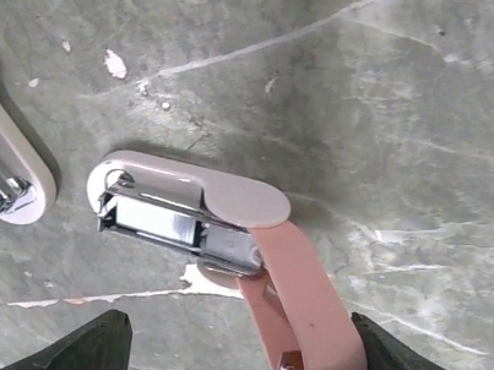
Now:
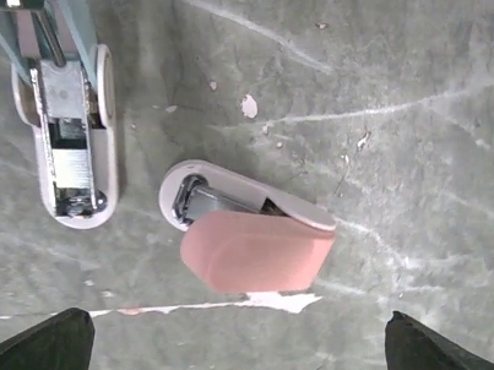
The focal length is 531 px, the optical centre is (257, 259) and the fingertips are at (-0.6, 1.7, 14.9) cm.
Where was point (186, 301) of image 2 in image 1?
[126, 289]
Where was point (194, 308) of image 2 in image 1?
[137, 296]
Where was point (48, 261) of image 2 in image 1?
out of view
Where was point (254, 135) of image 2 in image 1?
[132, 98]
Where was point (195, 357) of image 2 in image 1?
[156, 345]
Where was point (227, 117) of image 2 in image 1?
[95, 81]
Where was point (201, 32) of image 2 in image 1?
out of view
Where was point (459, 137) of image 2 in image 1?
[414, 57]
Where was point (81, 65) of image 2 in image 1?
out of view
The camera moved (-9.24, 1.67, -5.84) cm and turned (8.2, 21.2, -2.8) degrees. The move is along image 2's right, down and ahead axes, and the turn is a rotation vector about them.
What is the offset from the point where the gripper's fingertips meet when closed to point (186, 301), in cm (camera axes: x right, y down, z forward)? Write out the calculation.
Match in image 1: (126, 289)
Lens distortion: small
Corrected for the turn = (126, 289) rotated by (-8.2, -21.2, 2.8) degrees = (-125, 367)
Disparity in x = -125 - 186 = -311 px
Pixels from centre = -125 - 257 = -382 px
Depth = (focal length · move right - pixels from centre · move ahead) / disparity = (531 · (-9.24) - (-382) · (-5.84)) / (-311) = (-4906.44 - 2230.88) / (-311) = -7137.32 / (-311) = 22.9 cm
Right of the camera = (x - centre x) · depth / focal length = (186 - 257) · 22.9 / 531 = -3.1 cm
Down from the camera = (y - centre y) · depth / focal length = (301 - 259) · 22.9 / 531 = 1.8 cm
From the fingertips = (right, down, depth) - fingertips = (-3.1, 1.8, 22.9) - (-0.6, 1.7, 14.9) = (-2.5, 0.1, 8.0) cm
Is that point where the fingertips would close? no
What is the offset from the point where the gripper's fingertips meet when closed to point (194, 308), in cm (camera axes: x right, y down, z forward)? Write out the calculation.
Match in image 1: (137, 296)
Lens distortion: small
Corrected for the turn = (137, 296) rotated by (-8.2, -21.2, 2.8) degrees = (-111, 376)
Disparity in x = -111 - 194 = -305 px
Pixels from centre = -111 - 257 = -368 px
Depth = (focal length · move right - pixels from centre · move ahead) / disparity = (531 · (-9.24) - (-368) · (-5.84)) / (-305) = (-4906.44 - 2149.12) / (-305) = -7055.56 / (-305) = 23.1 cm
Right of the camera = (x - centre x) · depth / focal length = (194 - 257) · 23.1 / 531 = -2.7 cm
Down from the camera = (y - centre y) · depth / focal length = (308 - 259) · 23.1 / 531 = 2.1 cm
From the fingertips = (right, down, depth) - fingertips = (-2.7, 2.1, 23.1) - (-0.6, 1.7, 14.9) = (-2.1, 0.4, 8.2) cm
Is that point where the fingertips would close? no
